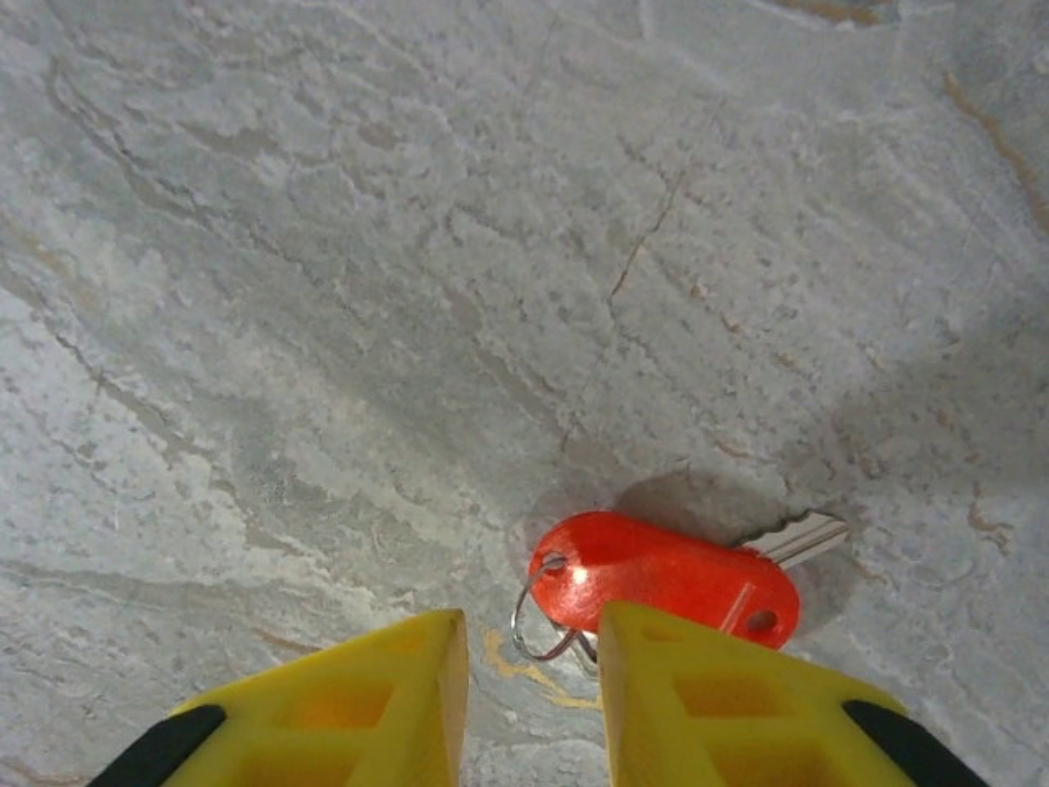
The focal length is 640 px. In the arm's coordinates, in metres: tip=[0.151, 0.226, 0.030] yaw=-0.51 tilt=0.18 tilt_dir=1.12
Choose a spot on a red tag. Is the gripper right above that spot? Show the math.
Red tag: pixel (620, 558)
Where the gripper would land: (533, 583)
Error right in the picture ≈ 0.015 m
Error up in the picture ≈ 0.005 m
Picture right, in the arm's axes = (cos(yaw), sin(yaw)) = (cos(-0.51), sin(-0.51)) = (0.873, -0.488)
Picture up, in the arm's axes = (-sin(yaw), cos(yaw)) = (0.488, 0.873)
Move = error right * picture right + error up * picture up = 0.015 * (0.873, -0.488) + 0.005 * (0.488, 0.873) = (0.016, -0.003) m
Goal = tip + move = (0.151, 0.226) + (0.016, -0.003) = (0.167, 0.223) m
Length of the move = sqrt(0.016^2 + (-0.003)^2) = 0.016 m
Lined up (within 0.02 m)? 0.016 < 0.02, so yes
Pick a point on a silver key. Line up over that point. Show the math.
Silver key: pixel (807, 536)
Where the gripper would land: (533, 583)
Error right in the picture ≈ 0.048 m
Error up in the picture ≈ 0.005 m
Picture right, in the arm's axes = (cos(yaw), sin(yaw)) = (cos(-0.51), sin(-0.51)) = (0.873, -0.488)
Picture up, in the arm's axes = (-sin(yaw), cos(yaw)) = (0.488, 0.873)
Move = error right * picture right + error up * picture up = 0.048 * (0.873, -0.488) + 0.005 * (0.488, 0.873) = (0.044, -0.019) m
Goal = tip + move = (0.151, 0.226) + (0.044, -0.019) = (0.195, 0.207) m
Length of the move = sqrt(0.044^2 + (-0.019)^2) = 0.048 m
Lined up already (within 0.02 m)? 0.048 >= 0.02, so no
